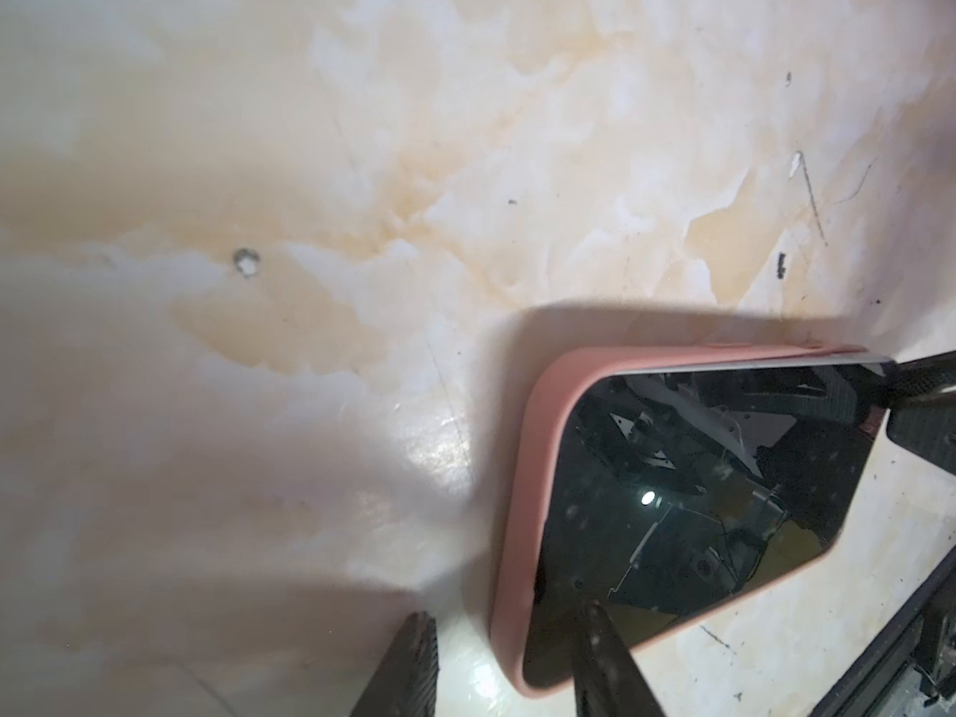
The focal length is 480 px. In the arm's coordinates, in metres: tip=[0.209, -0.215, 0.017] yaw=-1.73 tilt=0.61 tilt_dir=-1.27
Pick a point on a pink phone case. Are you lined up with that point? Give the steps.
Pink phone case: pixel (529, 493)
Spot straight below the gripper: (479, 622)
Error right in the picture ≈ 0.009 m
Error up in the picture ≈ 0.027 m
Picture right, in the arm's axes = (cos(yaw), sin(yaw)) = (cos(-1.73), sin(-1.73)) = (-0.159, -0.987)
Picture up, in the arm's axes = (-sin(yaw), cos(yaw)) = (0.987, -0.159)
Move = error right × picture right + error up × picture up = 0.009 × (-0.159, -0.987) + 0.027 × (0.987, -0.159) = (0.025, -0.013) m
New position = tip + move = (0.209, -0.215) + (0.025, -0.013) = (0.234, -0.228) m
Distance to move = √(0.025² + (-0.013)²) = 0.028 m
Lined up (within 0.02 m)? 0.028 ≥ 0.02, so no
